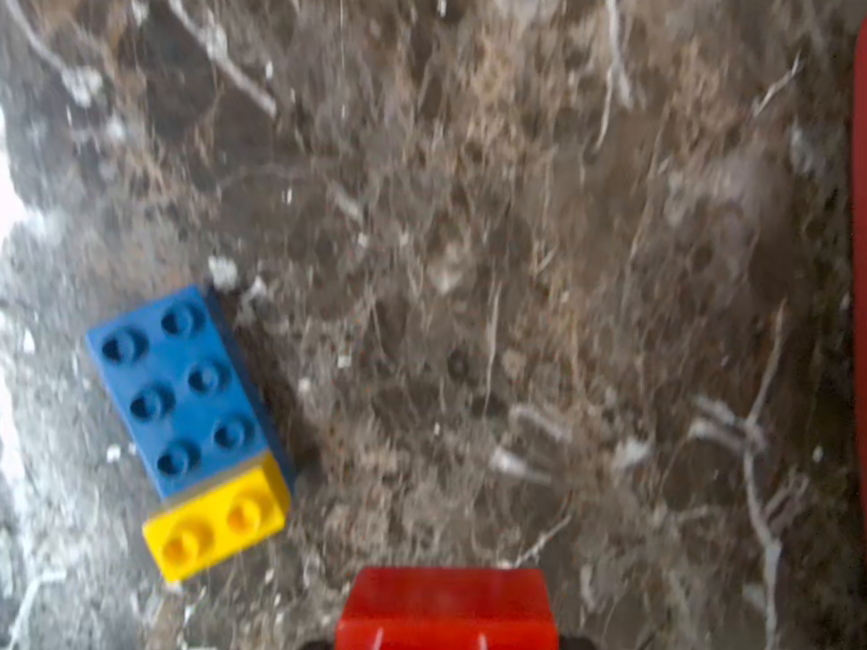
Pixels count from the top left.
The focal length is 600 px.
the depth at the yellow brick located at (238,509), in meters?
approx. 0.151 meters

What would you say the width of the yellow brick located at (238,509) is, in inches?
approx. 0.7 inches

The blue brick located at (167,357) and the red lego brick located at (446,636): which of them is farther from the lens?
the blue brick

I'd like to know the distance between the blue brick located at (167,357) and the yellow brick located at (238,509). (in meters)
approx. 0.045 meters

